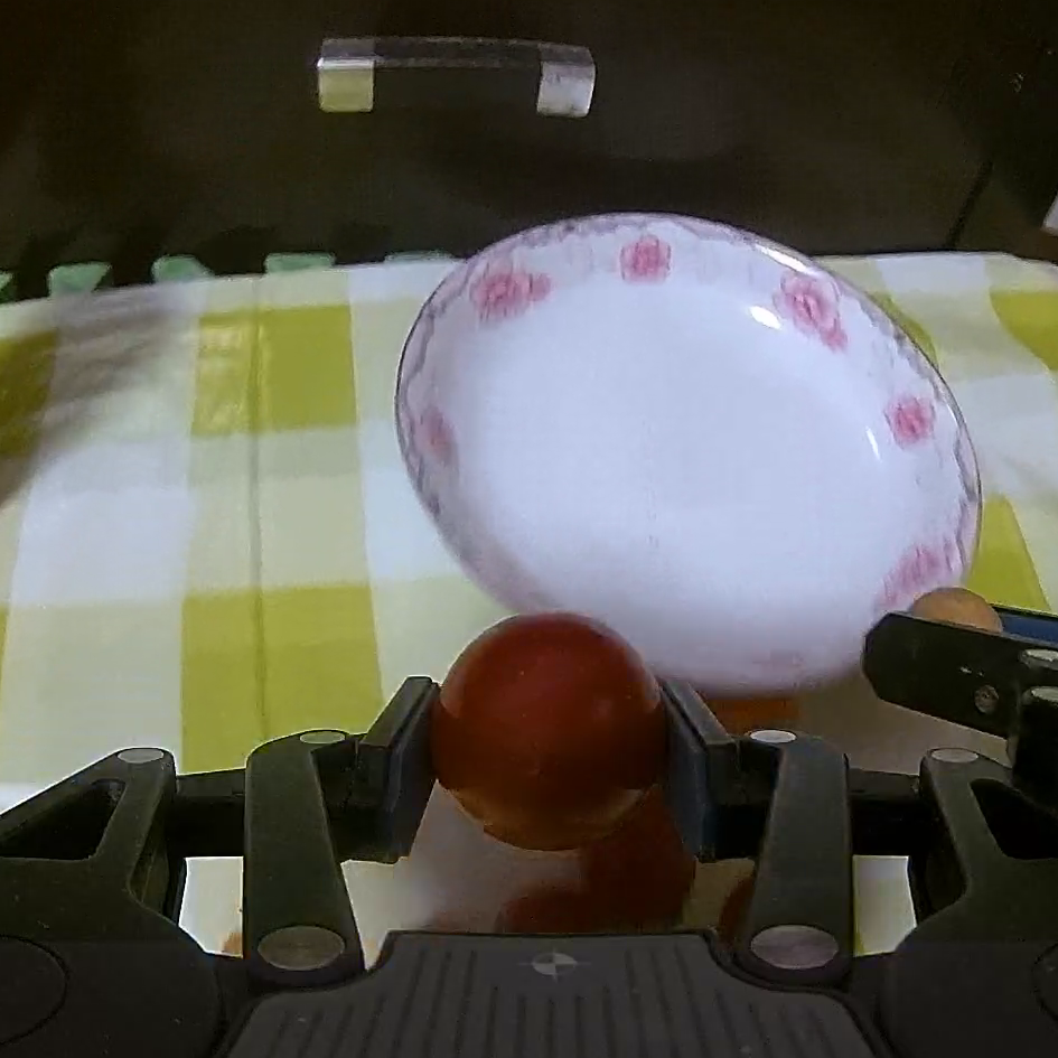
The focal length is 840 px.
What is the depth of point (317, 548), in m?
0.243
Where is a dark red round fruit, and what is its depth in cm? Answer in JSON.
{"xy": [551, 731], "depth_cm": 12.8}
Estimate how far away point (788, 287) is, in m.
0.300
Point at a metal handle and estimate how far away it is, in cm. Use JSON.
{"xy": [567, 85], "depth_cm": 25.4}
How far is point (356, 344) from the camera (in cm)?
28.8
